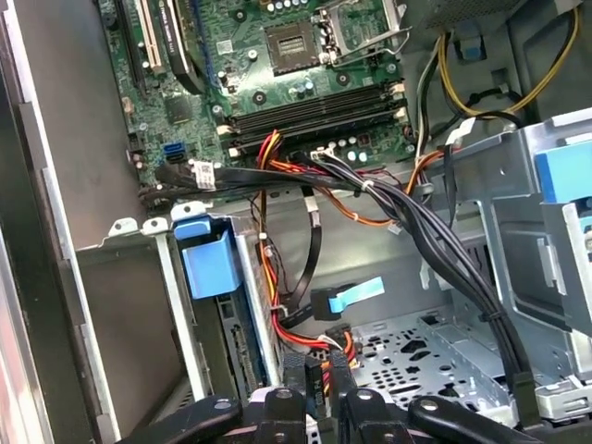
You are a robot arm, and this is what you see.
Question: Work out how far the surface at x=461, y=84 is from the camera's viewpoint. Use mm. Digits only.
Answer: 327

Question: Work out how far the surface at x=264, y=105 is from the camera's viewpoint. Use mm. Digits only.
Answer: 321

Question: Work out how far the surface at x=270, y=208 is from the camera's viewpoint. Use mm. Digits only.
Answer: 333

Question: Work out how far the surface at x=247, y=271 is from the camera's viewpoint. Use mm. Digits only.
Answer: 193

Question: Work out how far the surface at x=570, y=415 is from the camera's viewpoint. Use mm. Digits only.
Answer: 172

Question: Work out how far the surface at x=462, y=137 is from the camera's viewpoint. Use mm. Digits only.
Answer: 240

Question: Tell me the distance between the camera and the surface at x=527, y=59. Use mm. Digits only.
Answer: 314

